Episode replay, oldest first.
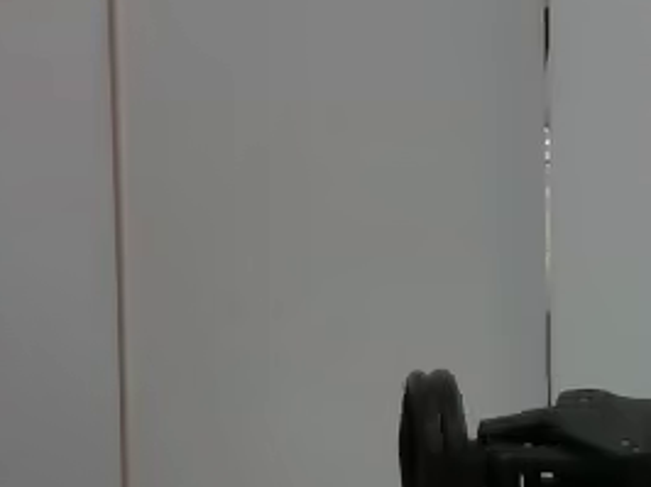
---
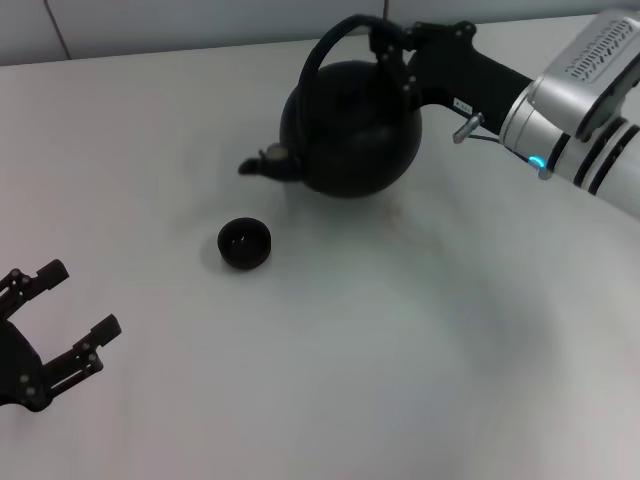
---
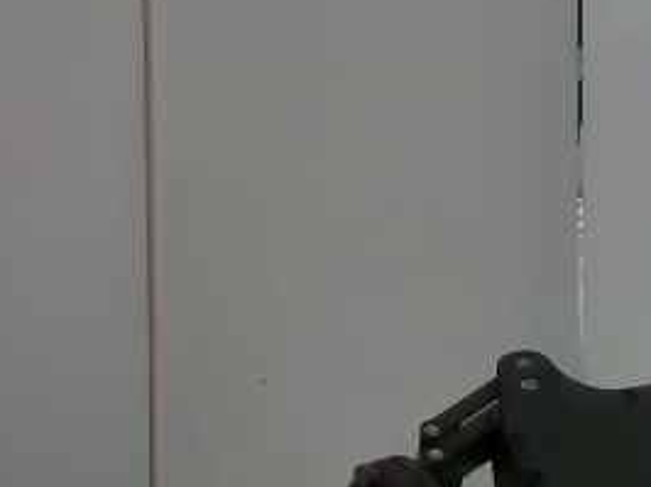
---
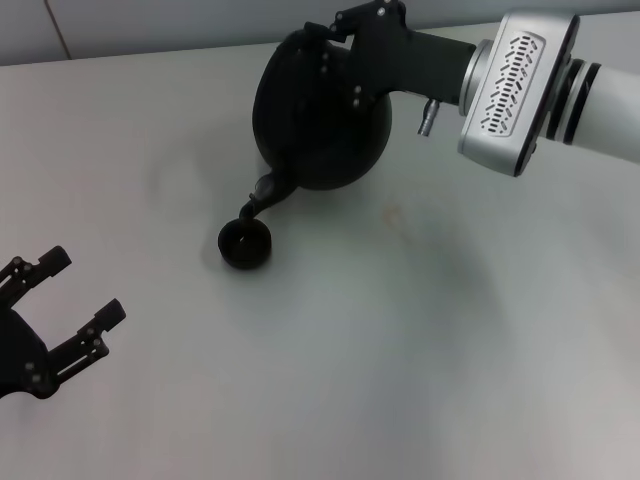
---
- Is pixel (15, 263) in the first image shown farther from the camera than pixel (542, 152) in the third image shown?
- No
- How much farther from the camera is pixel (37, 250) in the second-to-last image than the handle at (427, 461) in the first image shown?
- 16.7 cm
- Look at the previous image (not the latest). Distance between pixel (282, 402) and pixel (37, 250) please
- Approx. 17.0 cm
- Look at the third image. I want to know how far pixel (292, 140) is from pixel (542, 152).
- Approx. 24.3 cm
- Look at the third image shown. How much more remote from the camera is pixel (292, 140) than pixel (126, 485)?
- Approx. 9.9 cm
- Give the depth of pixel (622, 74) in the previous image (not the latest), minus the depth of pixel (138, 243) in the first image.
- 28.9 cm
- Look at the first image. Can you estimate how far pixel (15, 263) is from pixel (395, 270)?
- Approx. 27.5 cm
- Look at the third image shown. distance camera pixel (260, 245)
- Approx. 72.1 cm
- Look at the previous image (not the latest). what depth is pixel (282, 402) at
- Approx. 73.0 cm
